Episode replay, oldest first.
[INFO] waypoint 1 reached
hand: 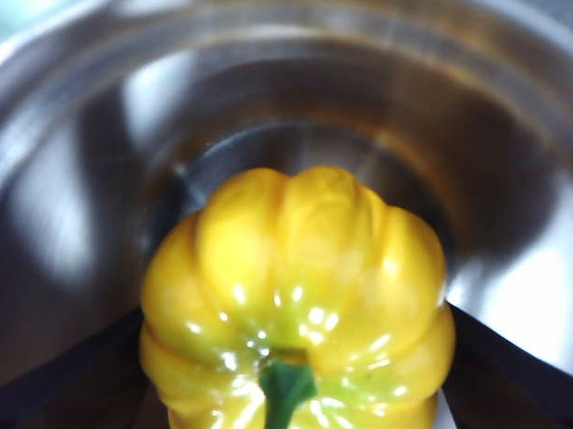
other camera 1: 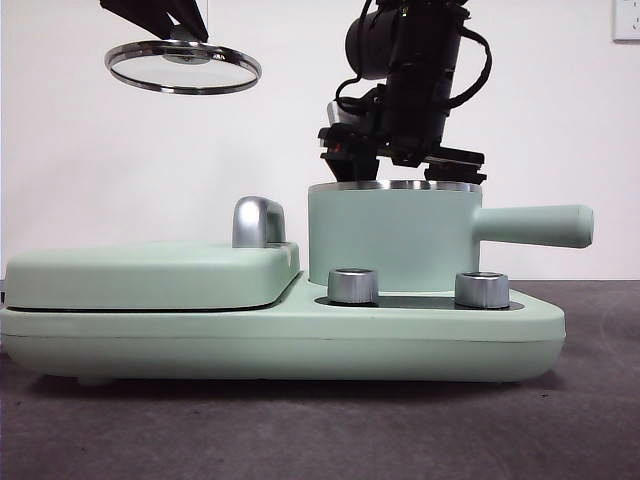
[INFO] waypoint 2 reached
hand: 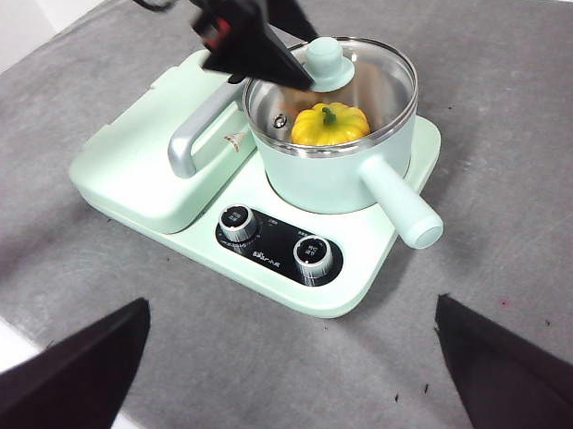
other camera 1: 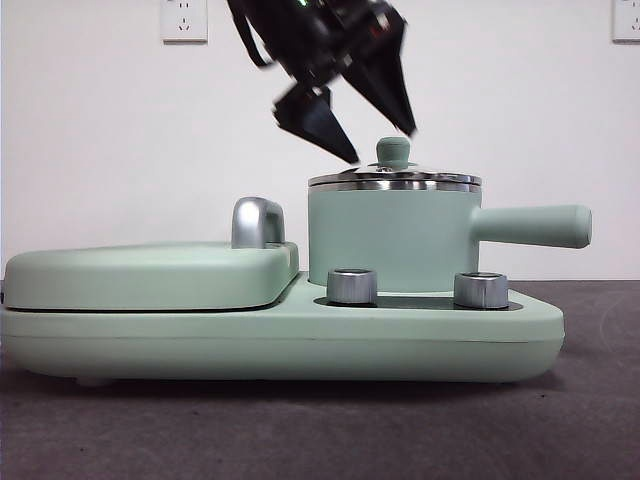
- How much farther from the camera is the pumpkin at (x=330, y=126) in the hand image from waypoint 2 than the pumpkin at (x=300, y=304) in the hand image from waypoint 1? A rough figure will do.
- 32 centimetres
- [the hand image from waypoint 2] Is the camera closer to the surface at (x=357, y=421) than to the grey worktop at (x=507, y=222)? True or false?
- True
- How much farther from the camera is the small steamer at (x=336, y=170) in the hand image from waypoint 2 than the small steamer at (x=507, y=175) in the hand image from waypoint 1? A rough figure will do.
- 22 centimetres
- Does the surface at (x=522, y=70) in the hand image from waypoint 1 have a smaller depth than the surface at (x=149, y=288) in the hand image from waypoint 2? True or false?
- True
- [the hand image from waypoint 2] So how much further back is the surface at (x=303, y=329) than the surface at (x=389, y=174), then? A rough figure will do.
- 6 centimetres
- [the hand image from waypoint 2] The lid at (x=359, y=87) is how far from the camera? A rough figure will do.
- 40 centimetres
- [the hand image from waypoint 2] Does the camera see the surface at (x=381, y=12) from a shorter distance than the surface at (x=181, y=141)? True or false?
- False
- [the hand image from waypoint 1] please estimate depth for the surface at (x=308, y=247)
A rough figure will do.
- 8 centimetres
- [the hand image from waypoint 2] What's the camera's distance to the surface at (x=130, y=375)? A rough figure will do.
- 11 centimetres
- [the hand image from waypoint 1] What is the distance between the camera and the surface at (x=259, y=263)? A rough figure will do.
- 8 centimetres
